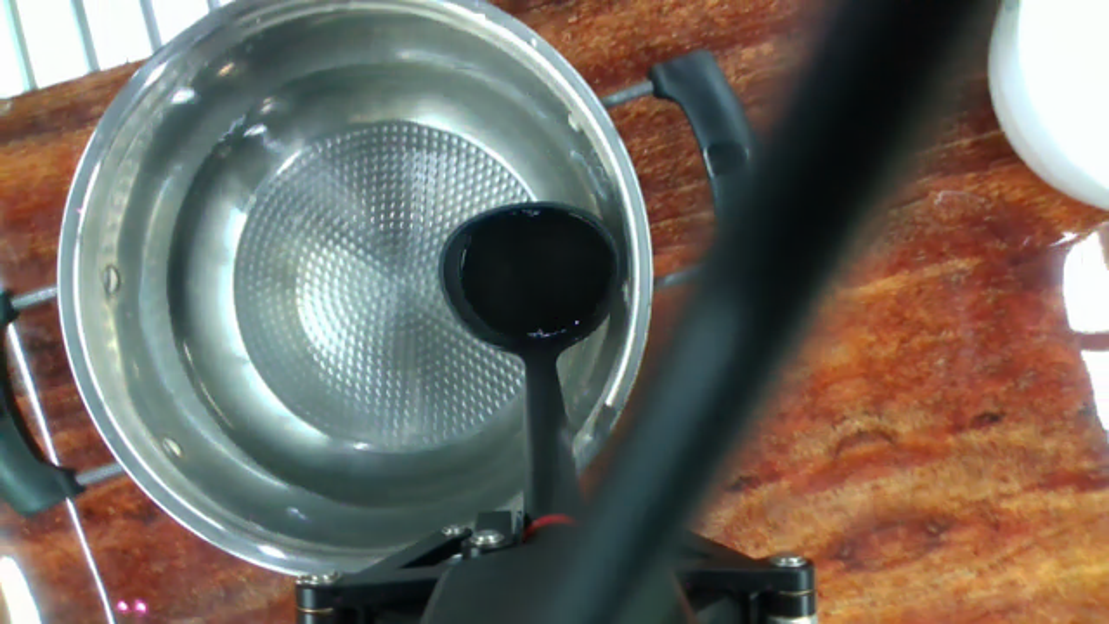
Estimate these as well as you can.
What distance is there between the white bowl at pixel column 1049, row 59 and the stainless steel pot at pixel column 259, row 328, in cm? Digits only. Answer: 44
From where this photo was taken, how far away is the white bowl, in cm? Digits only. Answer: 39
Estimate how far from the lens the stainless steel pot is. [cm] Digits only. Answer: 46
